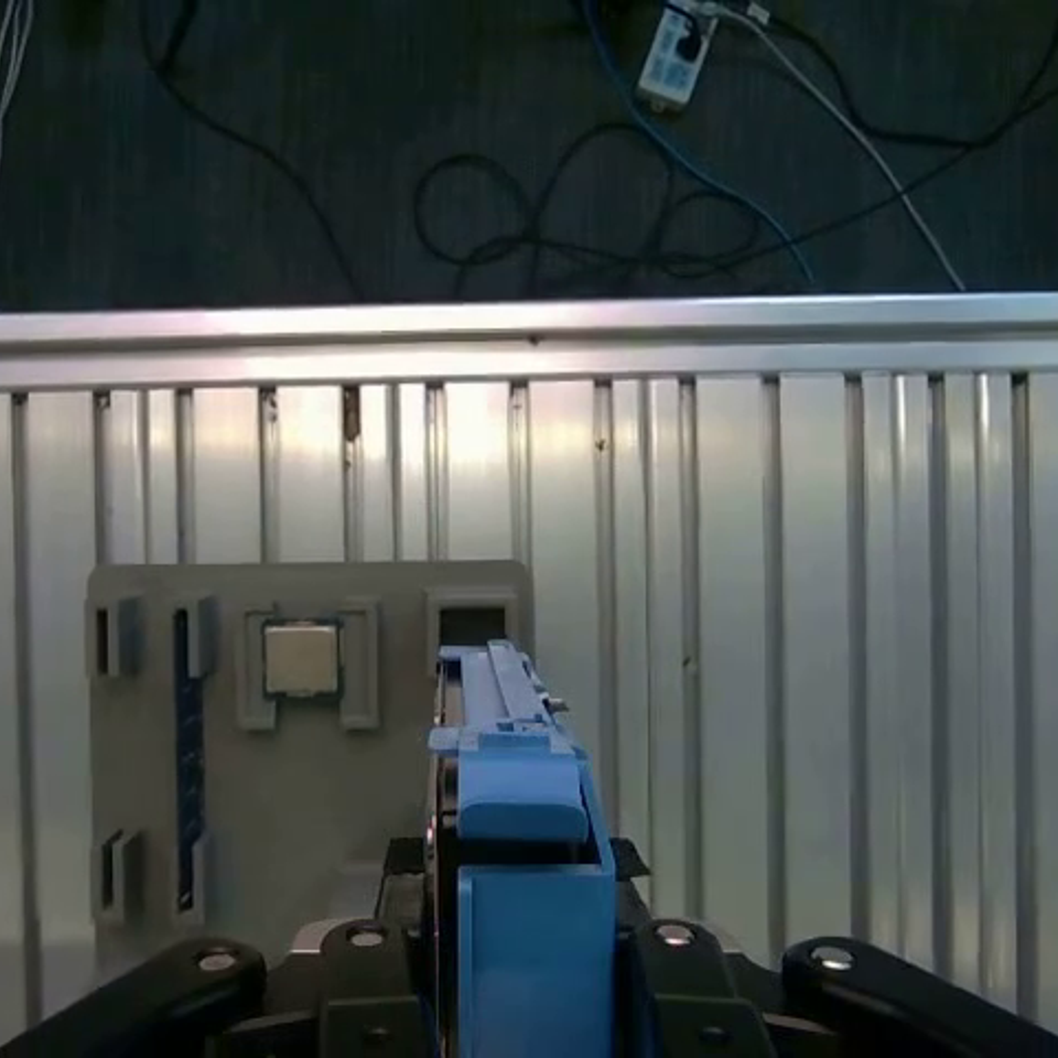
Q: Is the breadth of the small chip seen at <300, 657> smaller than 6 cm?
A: Yes
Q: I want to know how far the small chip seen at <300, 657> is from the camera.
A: 39.5 cm
